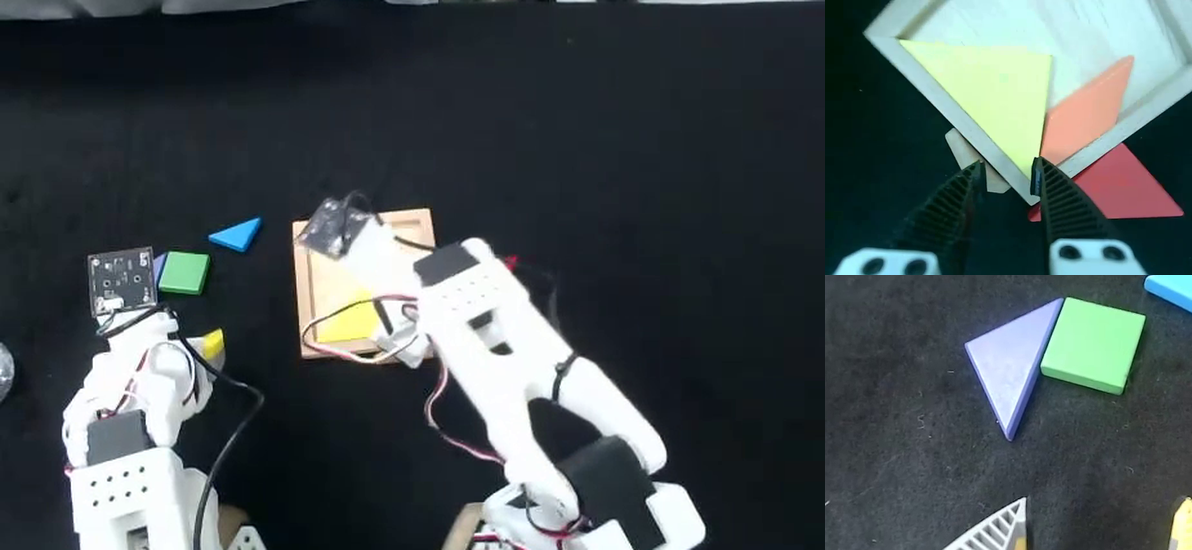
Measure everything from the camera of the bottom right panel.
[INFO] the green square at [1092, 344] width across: 3.7 cm
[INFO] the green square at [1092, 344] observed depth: 15.8 cm
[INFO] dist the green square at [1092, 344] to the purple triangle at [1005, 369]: 3.9 cm
